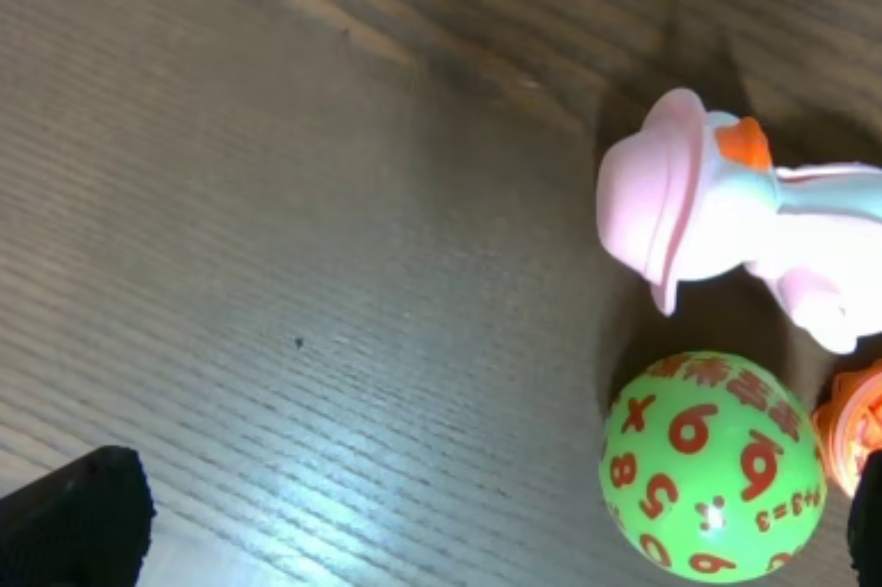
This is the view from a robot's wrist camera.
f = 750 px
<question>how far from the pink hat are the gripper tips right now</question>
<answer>0.139 m</answer>
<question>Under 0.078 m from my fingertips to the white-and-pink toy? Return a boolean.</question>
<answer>False</answer>
